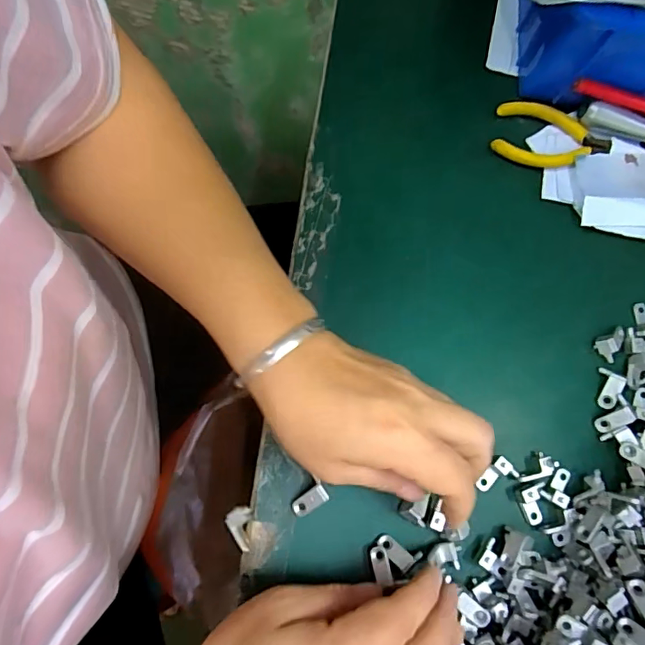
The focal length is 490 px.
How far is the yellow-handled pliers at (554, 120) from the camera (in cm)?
34.9
